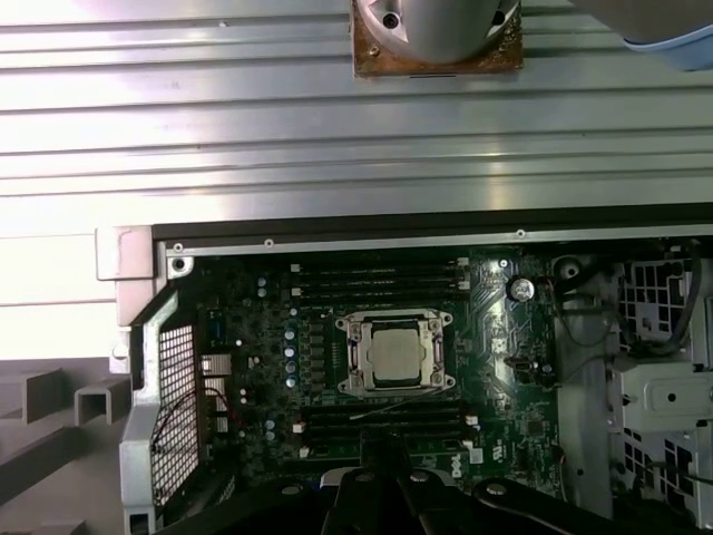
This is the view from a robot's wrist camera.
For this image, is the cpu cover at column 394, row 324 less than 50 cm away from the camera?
yes
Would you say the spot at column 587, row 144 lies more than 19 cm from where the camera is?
yes
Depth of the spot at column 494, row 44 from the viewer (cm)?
40.4
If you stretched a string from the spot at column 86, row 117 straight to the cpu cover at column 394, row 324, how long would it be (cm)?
34.9
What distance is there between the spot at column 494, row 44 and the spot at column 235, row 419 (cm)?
41.0
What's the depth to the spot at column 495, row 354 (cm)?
39.0
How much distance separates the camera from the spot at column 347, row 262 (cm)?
38.8
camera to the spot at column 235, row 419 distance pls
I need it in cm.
37.8
